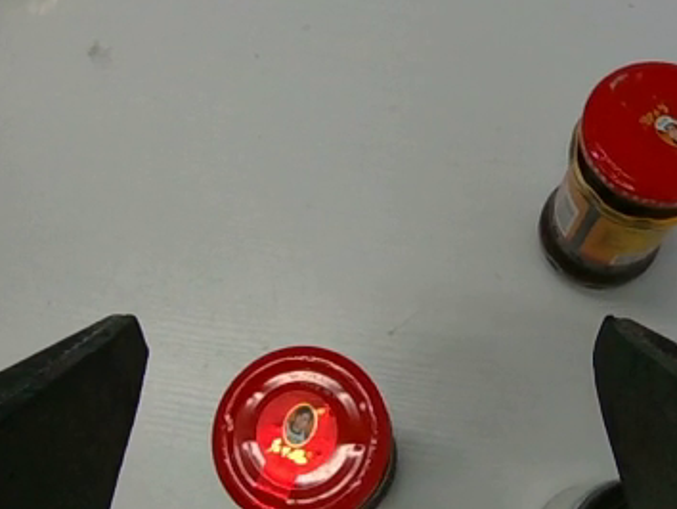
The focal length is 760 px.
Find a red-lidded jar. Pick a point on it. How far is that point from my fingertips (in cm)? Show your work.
Where the fingertips would meet: at (364, 332), depth ≈ 14.9 cm
Red-lidded jar: at (305, 448), depth ≈ 26.9 cm
Forward = object depth - fingertip depth = 26.9 - 14.9 = 12.0 cm
Right of the fingertips ≈ -2.1 cm
Down from the fingertips ≈ 5.8 cm
Distance = √(forward² + right² + down²) = √(12.0² + (-2.1)² + 5.8²) = 13.5 cm
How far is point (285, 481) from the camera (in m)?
0.266
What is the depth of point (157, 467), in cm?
39.9
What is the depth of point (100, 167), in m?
0.467
